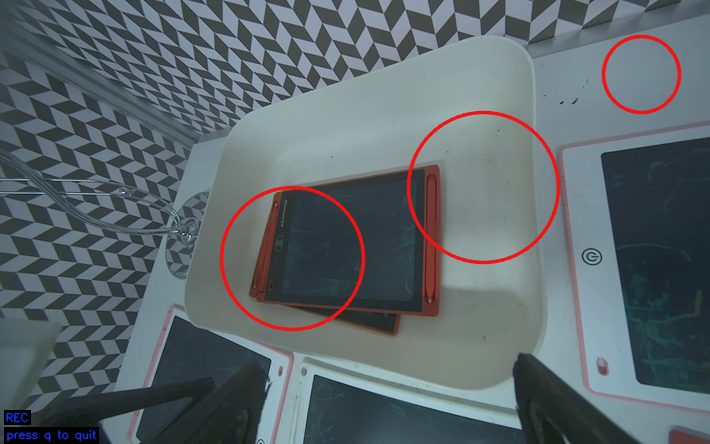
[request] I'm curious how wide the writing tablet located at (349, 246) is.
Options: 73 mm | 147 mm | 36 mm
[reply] 147 mm
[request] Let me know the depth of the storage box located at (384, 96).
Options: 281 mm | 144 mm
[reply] 281 mm
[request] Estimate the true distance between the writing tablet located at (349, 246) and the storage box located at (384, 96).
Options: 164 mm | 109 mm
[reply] 164 mm
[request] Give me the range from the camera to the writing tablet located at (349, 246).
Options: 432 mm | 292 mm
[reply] 292 mm
